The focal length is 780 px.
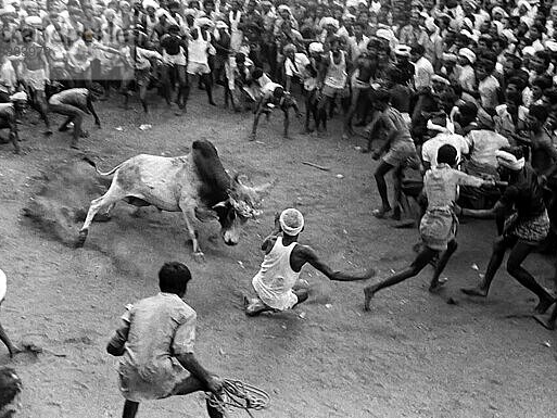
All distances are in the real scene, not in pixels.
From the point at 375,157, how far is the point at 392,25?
6548 mm

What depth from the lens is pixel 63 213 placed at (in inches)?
381

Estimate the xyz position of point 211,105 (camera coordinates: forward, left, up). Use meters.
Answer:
(14.62, 1.26, 1.93)

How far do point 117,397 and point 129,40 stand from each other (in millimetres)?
9029

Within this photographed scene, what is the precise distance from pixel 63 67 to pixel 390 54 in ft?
18.4

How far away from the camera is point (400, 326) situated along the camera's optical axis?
788 centimetres

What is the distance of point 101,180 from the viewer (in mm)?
10126

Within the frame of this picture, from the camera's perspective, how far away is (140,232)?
9486mm

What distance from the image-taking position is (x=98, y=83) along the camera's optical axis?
565 inches

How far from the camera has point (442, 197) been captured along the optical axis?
7.77m

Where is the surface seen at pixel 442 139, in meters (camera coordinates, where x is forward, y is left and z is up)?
(8.97, -1.90, 0.80)

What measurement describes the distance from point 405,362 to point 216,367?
1.75 metres

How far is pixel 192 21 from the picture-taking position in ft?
49.0

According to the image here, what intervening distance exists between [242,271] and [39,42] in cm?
663

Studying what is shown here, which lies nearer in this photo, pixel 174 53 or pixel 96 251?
pixel 96 251

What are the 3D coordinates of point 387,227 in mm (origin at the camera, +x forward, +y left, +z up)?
(10165, -1421, -242)

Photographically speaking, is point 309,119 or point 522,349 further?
point 309,119

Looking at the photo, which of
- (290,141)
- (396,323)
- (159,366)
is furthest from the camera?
(290,141)

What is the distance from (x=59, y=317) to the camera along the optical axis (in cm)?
752

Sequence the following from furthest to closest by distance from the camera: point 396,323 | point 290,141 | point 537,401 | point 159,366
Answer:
1. point 290,141
2. point 396,323
3. point 537,401
4. point 159,366

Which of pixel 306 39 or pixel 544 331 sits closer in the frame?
pixel 544 331

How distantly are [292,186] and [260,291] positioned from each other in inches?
156

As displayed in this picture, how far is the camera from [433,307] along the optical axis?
8.28 meters
